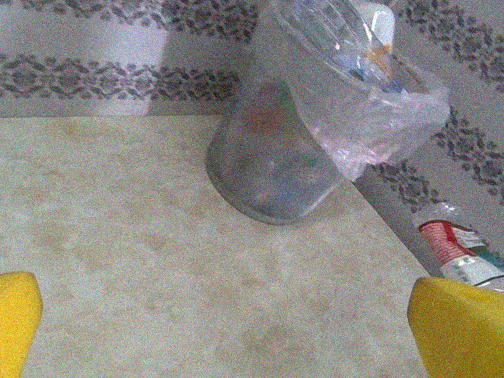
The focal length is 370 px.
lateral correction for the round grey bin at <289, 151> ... Right
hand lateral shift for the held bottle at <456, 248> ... 21 cm right
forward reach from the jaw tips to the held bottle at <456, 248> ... 20 cm
